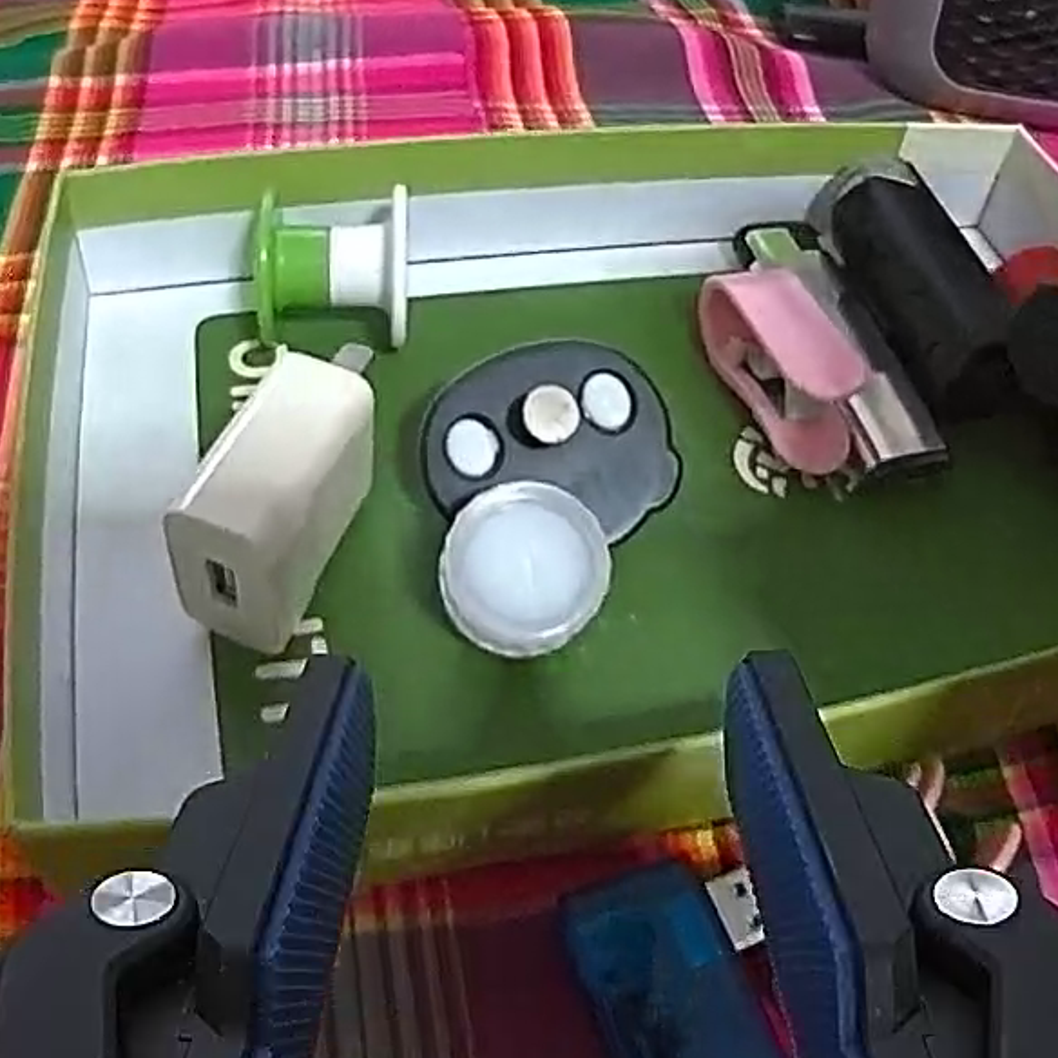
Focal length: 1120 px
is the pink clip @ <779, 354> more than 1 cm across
yes
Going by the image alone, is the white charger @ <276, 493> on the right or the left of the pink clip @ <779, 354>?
left
